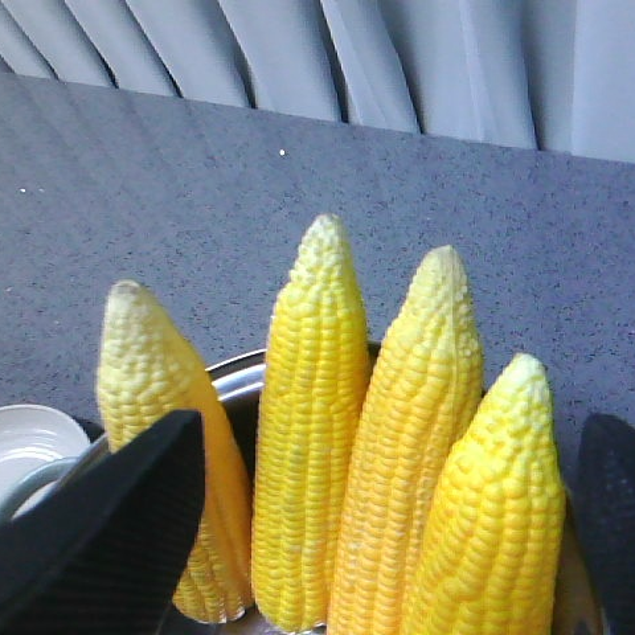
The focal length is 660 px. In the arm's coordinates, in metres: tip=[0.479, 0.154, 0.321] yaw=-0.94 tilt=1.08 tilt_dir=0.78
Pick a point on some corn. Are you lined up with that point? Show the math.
Corn: pixel (152, 373)
Spot straight below the gripper: (487, 623)
Offset right in the picture: about -0.110 m
Offset up in the picture: about 0.080 m
Picture right, in the arm's axes = (cos(yaw), sin(yaw)) = (cos(-0.94), sin(-0.94)) = (0.590, -0.808)
Picture up, in the arm's axes = (-sin(yaw), cos(yaw)) = (0.808, 0.590)
Move = offset right * picture right + offset up * picture up = -0.110 * (0.590, -0.808) + 0.080 * (0.808, 0.590) = (0.000, 0.136) m
Goal = tip + move = (0.479, 0.154) + (0.000, 0.136) = (0.479, 0.290) m
Distance to move = sqrt(0.000^2 + 0.136^2) = 0.136 m
Lined up (within 0.02 m)? 0.136 >= 0.02, so no
